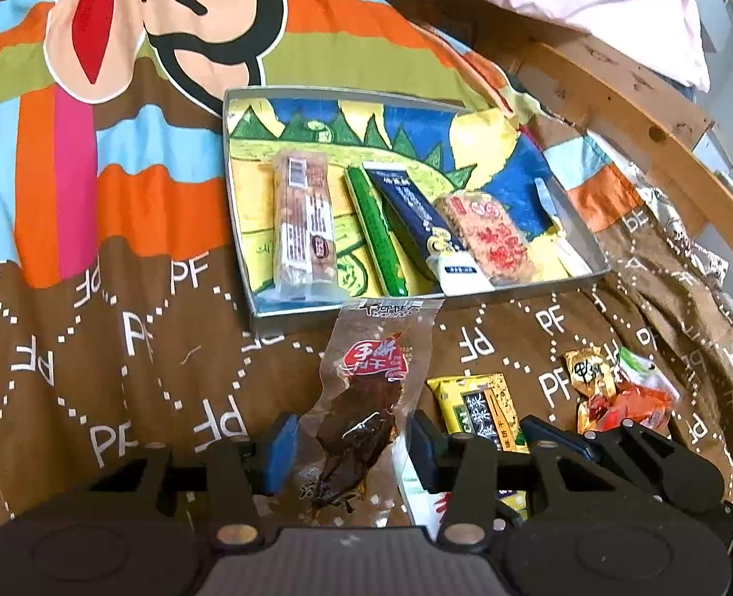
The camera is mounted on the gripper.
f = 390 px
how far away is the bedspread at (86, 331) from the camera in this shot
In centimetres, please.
18 cm
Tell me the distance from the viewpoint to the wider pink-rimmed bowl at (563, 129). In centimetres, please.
wider pink-rimmed bowl not visible
